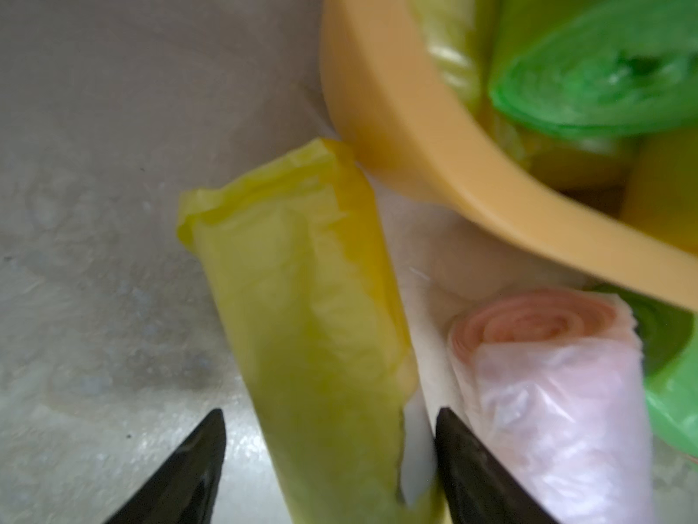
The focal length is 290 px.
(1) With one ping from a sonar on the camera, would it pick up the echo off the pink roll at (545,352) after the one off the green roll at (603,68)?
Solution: yes
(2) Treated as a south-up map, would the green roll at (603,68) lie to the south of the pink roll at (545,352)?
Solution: yes
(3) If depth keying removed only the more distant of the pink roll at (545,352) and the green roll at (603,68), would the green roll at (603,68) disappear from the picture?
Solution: no
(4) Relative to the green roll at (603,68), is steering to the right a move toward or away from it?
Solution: toward
